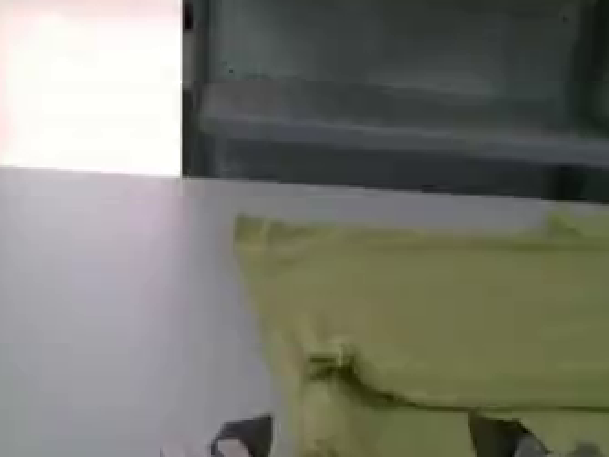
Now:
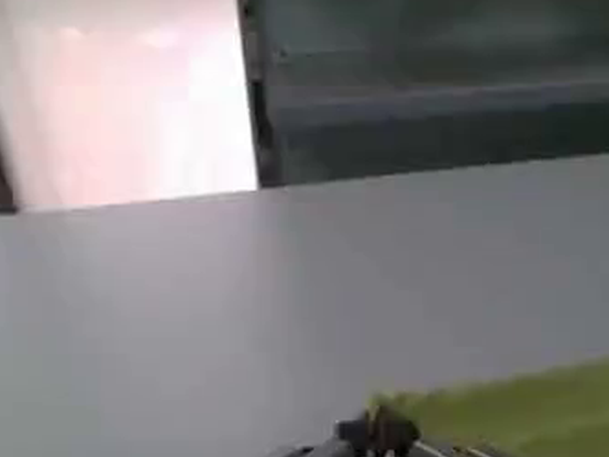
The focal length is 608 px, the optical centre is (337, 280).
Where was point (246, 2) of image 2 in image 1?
[188, 15]
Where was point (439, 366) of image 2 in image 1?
[231, 320]
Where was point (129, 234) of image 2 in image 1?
[15, 192]
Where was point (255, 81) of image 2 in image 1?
[187, 90]
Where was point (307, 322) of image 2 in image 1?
[139, 277]
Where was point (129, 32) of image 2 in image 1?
[88, 25]
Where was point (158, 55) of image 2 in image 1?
[113, 52]
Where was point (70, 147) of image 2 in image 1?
[12, 125]
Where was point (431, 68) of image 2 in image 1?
[363, 106]
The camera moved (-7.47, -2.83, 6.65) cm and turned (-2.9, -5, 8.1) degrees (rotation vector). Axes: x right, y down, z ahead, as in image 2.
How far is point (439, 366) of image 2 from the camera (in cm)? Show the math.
In image 1: (231, 320)
Lens distortion: small
Without the rotation = (231, 320) rotated by (2.9, 5, -8.1) degrees = (289, 300)
Shift in x = 289 − 439 = -150 px
Pixels from centre = 289 − 337 = -48 px
Depth = (focal length × move right − pixels from centre × move ahead) / shift = (608 × (-7.47) − (-48) × 6.65) / (-150) = (-4541.76 − (-319.2)) / (-150) = -4222.56 / (-150) = 28.2 cm
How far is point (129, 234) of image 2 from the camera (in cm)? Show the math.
In image 1: (15, 192)
Lens distortion: small
Without the rotation = (15, 192) rotated by (2.9, 5, -8.1) degrees = (67, 206)
Shift in x = 67 − 129 = -62 px
Pixels from centre = 67 − 337 = -270 px
Depth = (focal length × move right − pixels from centre × move ahead) / shift = (608 × (-7.47) − (-270) × 6.65) / (-62) = (-4541.76 − (-1795.5)) / (-62) = -2746.26 / (-62) = 44.3 cm
